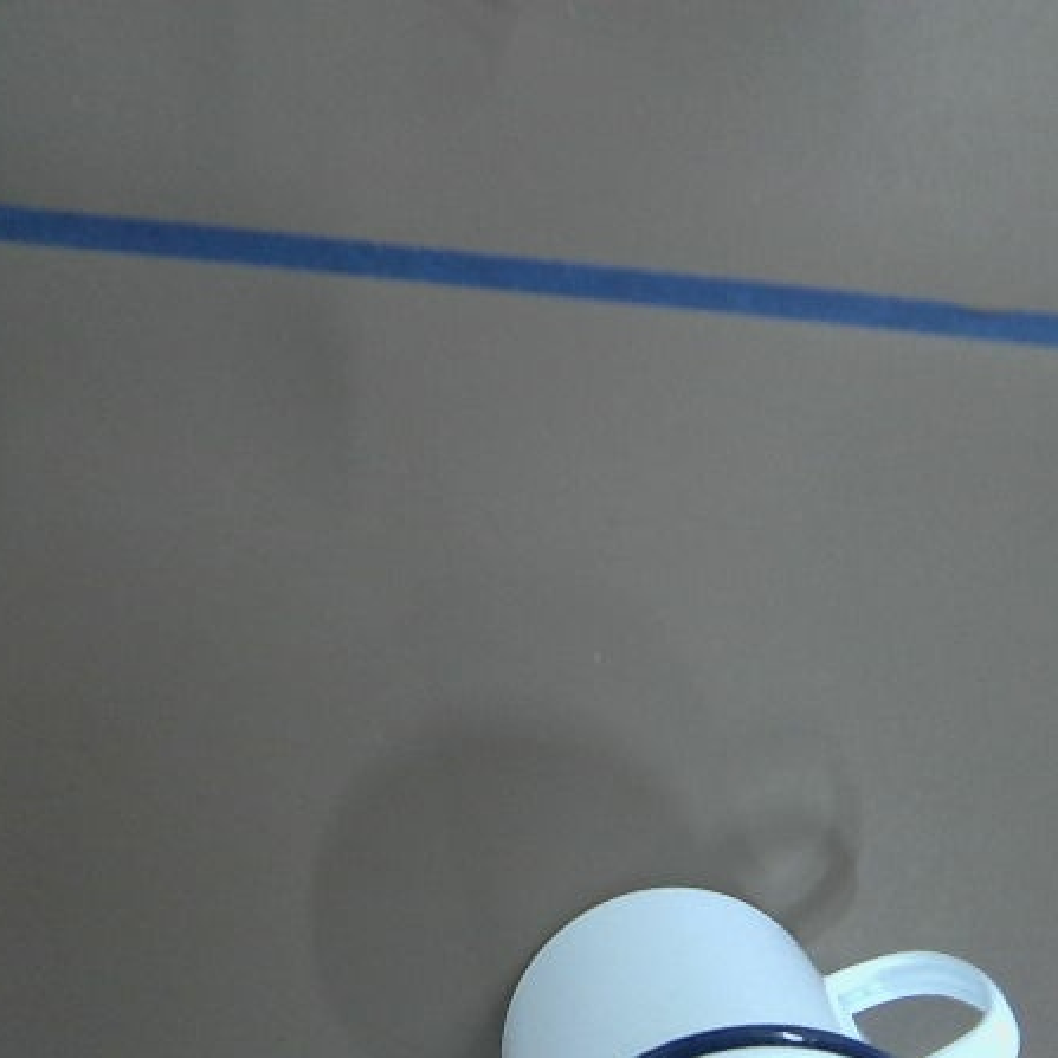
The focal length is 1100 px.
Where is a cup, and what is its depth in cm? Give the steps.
Location: (671, 988)
Edge pixels: (507, 1012), (1009, 1009)
Size in the image = √((1009 − 507)² + (1012 − 1009)²) = 502 px
Physical size ≈ 13.4 cm
Distance = focal length × physical size ÷ size in the image = 1100 × 13.4 ÷ 502 = 29.4 cm
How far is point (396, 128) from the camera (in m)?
0.303
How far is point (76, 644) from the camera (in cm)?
30.9
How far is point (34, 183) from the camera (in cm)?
29.7
